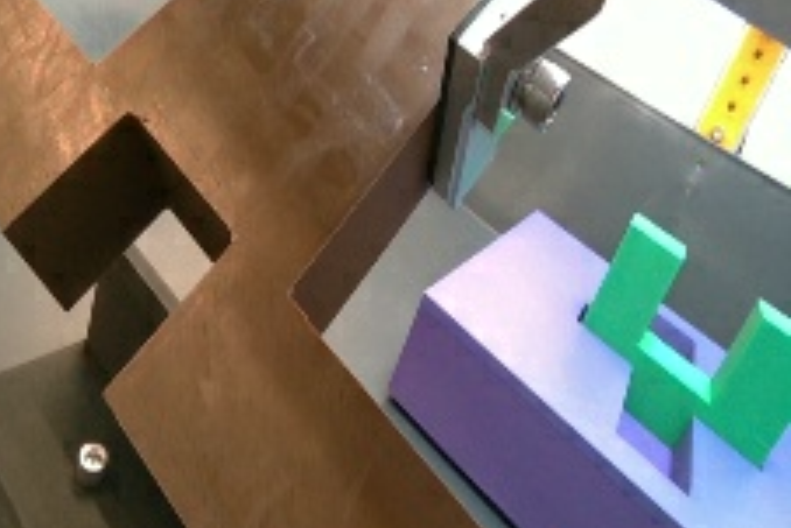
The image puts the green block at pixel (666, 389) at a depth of 30.7 cm.
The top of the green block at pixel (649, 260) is 10.1 cm above the table.
